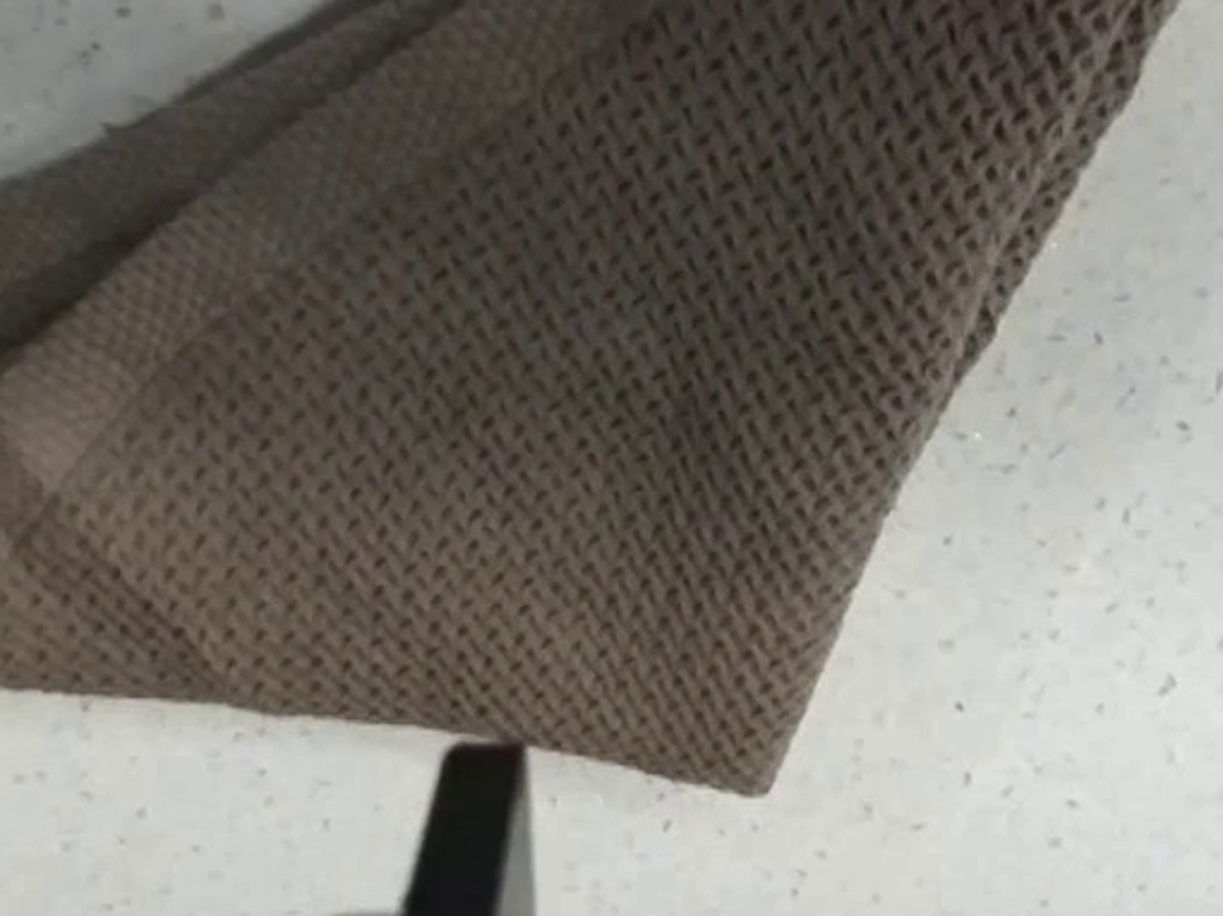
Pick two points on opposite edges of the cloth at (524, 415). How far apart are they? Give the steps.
Real size ≈ 16.4 cm
Opposite edges: (315, 11), (718, 790)
Size in the image = √((718 − 315)² + (790 − 11)²) = 877 px
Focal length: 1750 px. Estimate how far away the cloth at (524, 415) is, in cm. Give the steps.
Depth = focal length × real size / size in the image = 1750 × 16.4 / 877 = 32.7 cm
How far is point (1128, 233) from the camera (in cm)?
31.6
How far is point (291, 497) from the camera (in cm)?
32.3
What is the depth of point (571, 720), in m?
0.354
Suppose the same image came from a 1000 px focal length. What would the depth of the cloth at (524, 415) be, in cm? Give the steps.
Depth = focal length × real size / size in the image = 1000 × 16.4 / 877 = 18.7 cm
